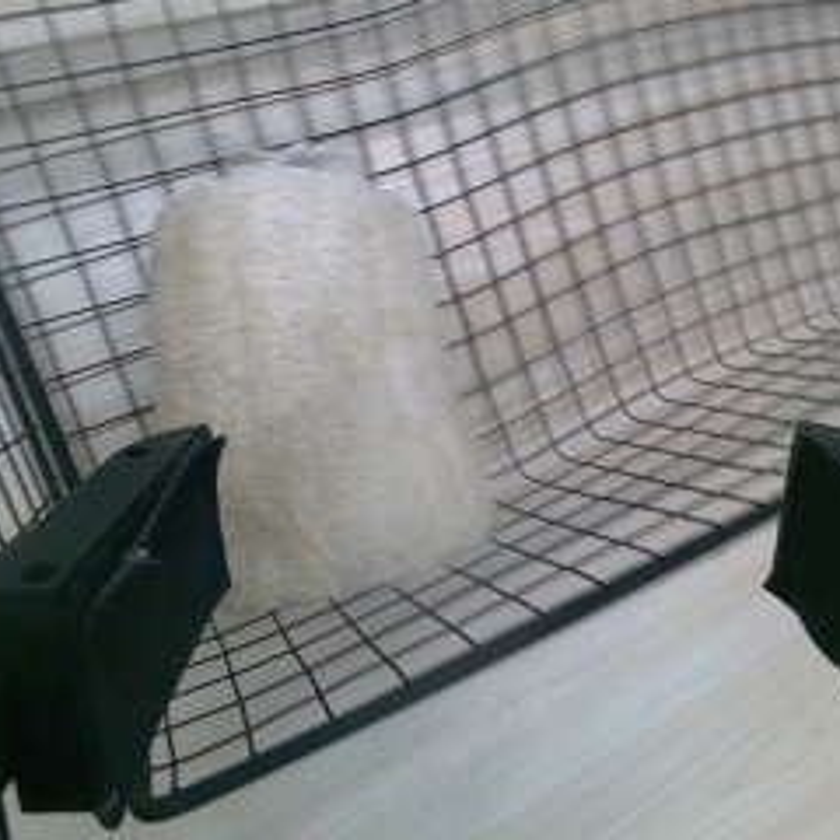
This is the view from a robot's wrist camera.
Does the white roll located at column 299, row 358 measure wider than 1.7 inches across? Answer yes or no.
Yes
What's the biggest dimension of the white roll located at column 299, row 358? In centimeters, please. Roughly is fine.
I make the white roll located at column 299, row 358 about 8 centimeters.
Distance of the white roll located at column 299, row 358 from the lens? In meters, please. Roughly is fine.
That's 0.13 meters.
